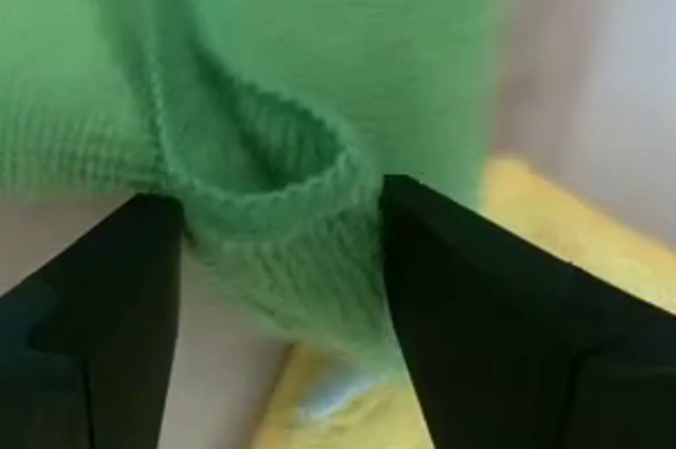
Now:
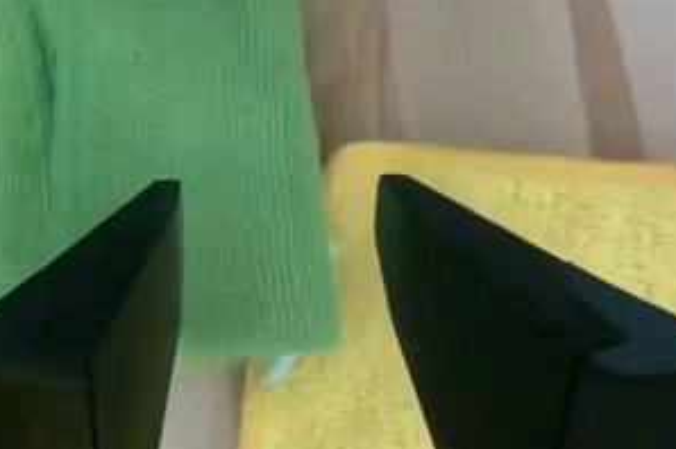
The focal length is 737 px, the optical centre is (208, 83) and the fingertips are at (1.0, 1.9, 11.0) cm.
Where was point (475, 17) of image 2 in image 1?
[672, 85]
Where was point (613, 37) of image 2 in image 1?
out of view
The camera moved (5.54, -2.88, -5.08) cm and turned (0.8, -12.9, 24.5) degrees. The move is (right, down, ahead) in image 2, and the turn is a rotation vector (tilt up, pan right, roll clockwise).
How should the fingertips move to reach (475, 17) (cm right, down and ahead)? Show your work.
Same point in image 1: (672, 85)
Lens distortion: small
Without the rotation = (672, 85) rotated by (-0.8, 12.9, -24.5) degrees = (890, -172)
Disparity in x = 890 - 475 = 415 px
Pixels from centre = 890 - 208 = 682 px
Depth = (focal length * move right - pixels from centre * move ahead) / disparity = (737 * 5.54 - 682 * (-5.08)) / 415 = (4082.98 - (-3464.56)) / 415 = 7547.54 / 415 = 18.2 cm
Right of the camera = (x - centre x) * depth / focal length = (475 - 208) * 18.2 / 737 = 6.6 cm
Down from the camera = (y - centre y) * depth / focal length = (17 - 83) * 18.2 / 737 = -1.6 cm
Offset = (right, down, depth) - fingertips = (6.6, -1.6, 18.2) - (1.0, 1.9, 11.0) = (5.6, -3.5, 7.2) cm
Between the fingers? no
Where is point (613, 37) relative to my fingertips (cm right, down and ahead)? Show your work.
Same point in image 1: out of view, so can't triangulate
Depth: about 17.8 cm
Right of the camera = (x - centre x) * depth / focal length = (613 - 208) * 17.8 / 737 = 9.8 cm
Down from the camera = (y - centre y) * depth / focal length = (37 - 83) * 17.8 / 737 = -1.1 cm
Offset = (right, down, depth) - fingertips = (9.8, -1.1, 17.8) - (1.0, 1.9, 11.0) = (8.8, -3.0, 6.8) cm
Between the fingers? no
